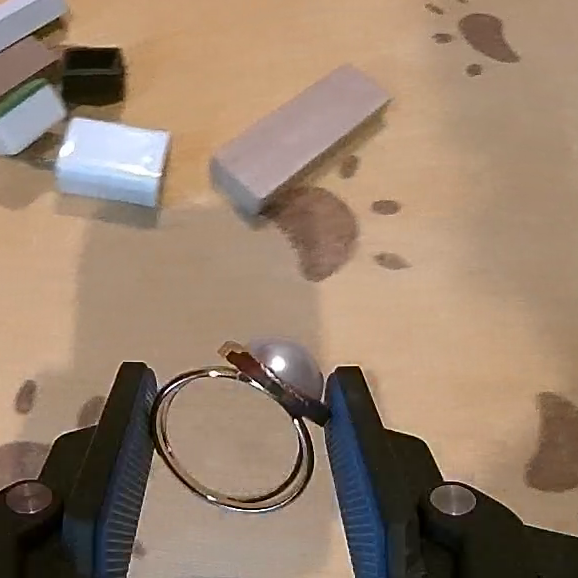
teleop here, will the white cube located at (104, 160) fit between the pads at 0.07 metres open? Write 1 for yes and 0 for no.
=> 1
